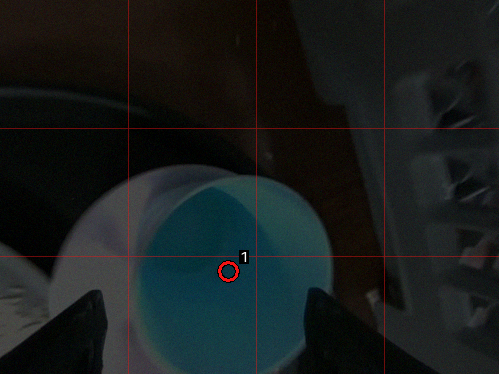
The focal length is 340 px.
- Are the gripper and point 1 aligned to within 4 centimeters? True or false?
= False.
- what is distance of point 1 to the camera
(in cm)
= 21.3
